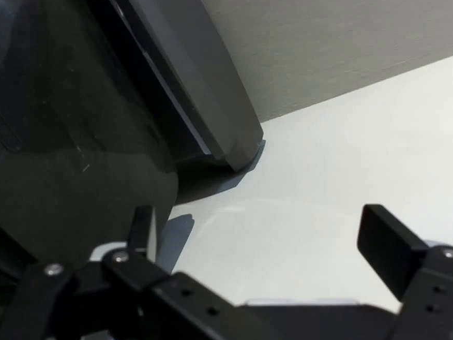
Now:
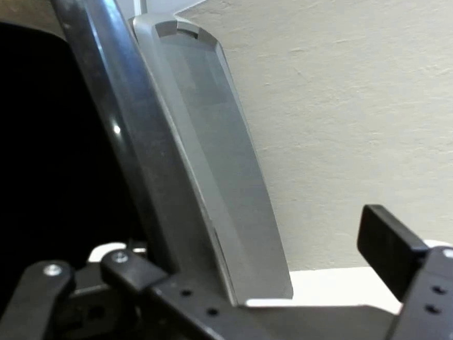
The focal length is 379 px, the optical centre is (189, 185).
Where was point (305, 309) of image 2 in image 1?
on the gripper
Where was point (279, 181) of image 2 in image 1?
[236, 40]
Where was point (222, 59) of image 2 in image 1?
out of view
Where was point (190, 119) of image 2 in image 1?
out of view
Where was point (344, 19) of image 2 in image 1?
out of view
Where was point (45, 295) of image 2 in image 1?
on the gripper
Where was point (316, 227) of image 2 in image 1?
[275, 76]
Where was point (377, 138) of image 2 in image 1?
out of view
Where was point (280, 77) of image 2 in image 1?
out of view
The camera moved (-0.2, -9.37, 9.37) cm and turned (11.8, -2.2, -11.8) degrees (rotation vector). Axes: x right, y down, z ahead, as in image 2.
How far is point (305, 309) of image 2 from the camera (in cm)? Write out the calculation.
Same point in image 1: it moves with the camera, so can't triangulate
Depth by eye ~ 9.6 cm
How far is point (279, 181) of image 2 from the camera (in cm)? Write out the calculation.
Same point in image 1: (236, 40)
Lens distortion: small
Corrected for the turn = (236, 40) rotated by (-11.8, 2.2, 11.8) degrees = (268, 136)
Shift in y = 136 - 181 = -45 px
Pixels from centre = 136 - 185 = -49 px
Depth = (focal length * move down - pixels from centre * move ahead) / shift = (379 * (-9.37) - (-49) * 9.37) / (-45) = (-3551.23 - (-459.13)) / (-45) = -3092.1 / (-45) = 68.7 cm
